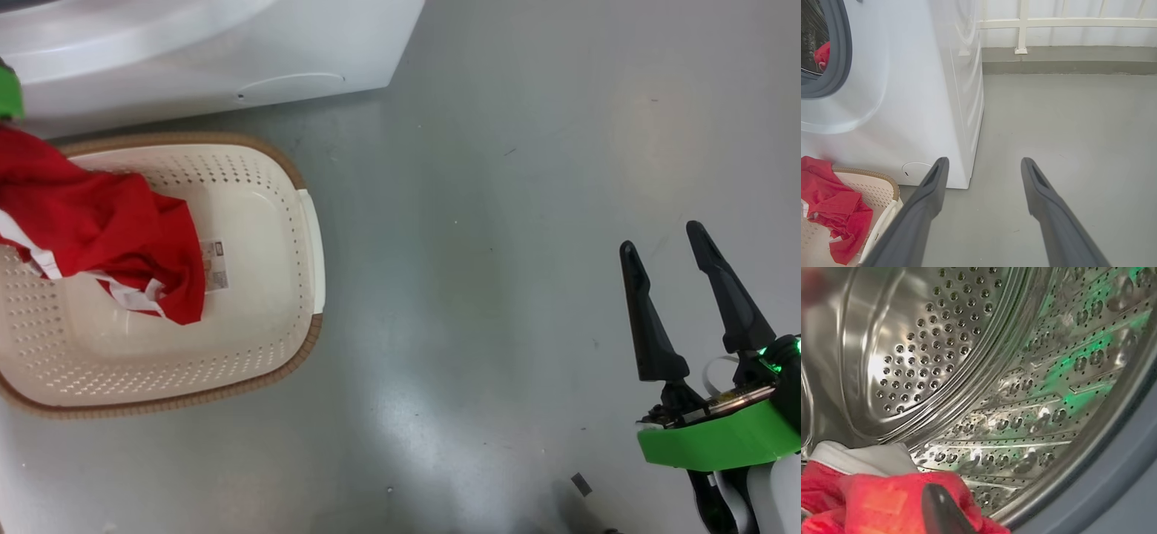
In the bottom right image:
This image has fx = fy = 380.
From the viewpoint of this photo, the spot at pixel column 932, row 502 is 0.095 metres away.
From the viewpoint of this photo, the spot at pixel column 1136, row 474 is 0.166 metres away.
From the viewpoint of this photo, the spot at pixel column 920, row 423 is 0.442 metres away.
